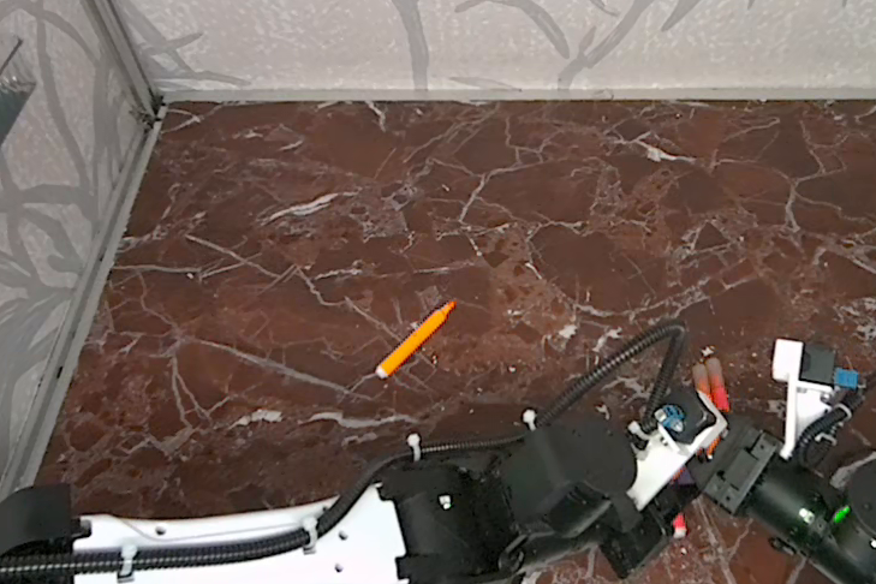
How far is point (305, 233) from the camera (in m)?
1.096
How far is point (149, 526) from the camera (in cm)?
46.5
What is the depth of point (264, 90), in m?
1.274
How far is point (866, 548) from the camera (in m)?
0.581
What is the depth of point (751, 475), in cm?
64.7
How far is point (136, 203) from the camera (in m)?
1.123
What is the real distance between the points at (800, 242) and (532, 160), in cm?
35.5
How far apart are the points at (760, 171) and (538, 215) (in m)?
0.302
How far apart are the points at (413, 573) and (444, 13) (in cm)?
79.8
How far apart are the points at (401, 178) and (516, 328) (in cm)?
26.8
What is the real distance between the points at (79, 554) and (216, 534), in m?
0.066
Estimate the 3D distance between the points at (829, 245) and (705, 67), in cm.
31.5
